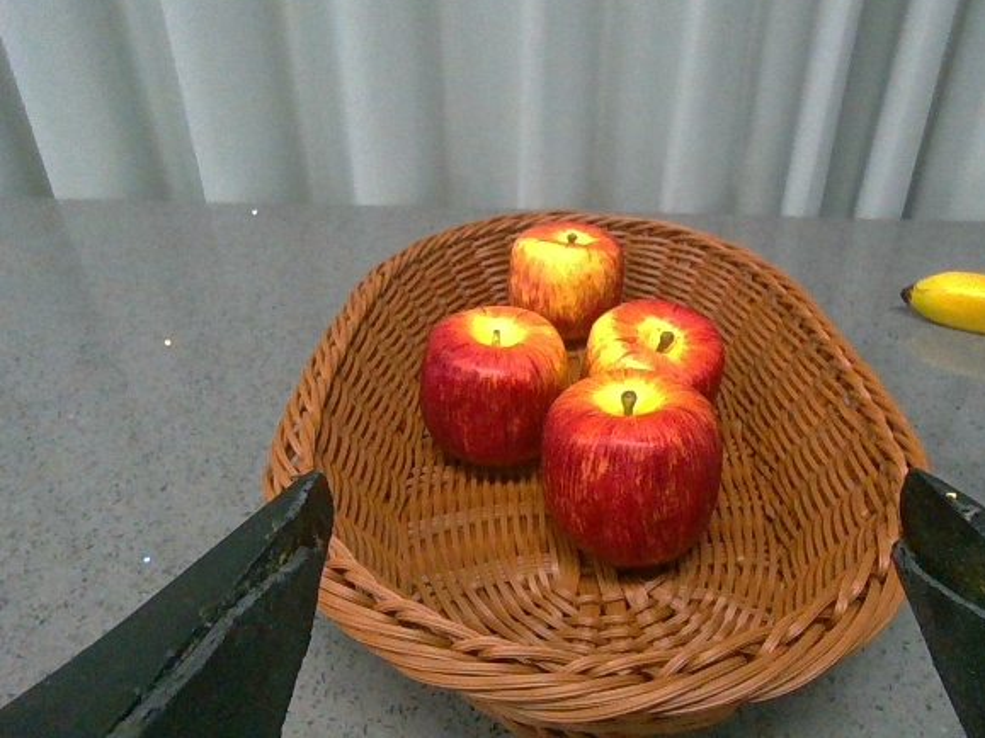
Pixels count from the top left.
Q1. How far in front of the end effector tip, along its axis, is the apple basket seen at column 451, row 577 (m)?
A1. 0.102 m

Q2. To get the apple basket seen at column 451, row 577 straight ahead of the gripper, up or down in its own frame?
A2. down

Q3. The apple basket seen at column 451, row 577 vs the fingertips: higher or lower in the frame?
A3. lower

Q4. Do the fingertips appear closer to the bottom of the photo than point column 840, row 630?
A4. no

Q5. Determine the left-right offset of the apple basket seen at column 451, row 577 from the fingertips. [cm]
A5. 4.4 cm left

